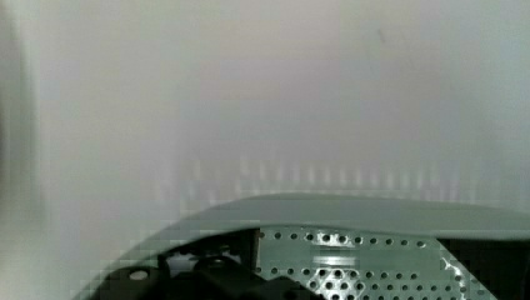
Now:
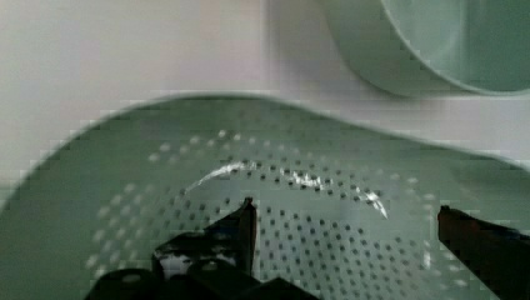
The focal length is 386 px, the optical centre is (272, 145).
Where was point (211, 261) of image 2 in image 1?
on the gripper
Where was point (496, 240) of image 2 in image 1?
on the gripper
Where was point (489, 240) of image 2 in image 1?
on the gripper
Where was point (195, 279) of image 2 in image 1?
on the gripper
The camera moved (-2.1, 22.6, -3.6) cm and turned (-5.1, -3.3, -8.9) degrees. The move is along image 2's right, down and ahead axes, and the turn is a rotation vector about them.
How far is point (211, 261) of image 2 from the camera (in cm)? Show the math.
Same point in image 1: it moves with the camera, so can't triangulate
Depth by eye: about 10.4 cm
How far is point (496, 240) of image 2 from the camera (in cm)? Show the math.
Same point in image 1: it moves with the camera, so can't triangulate
Depth by eye: about 13.0 cm
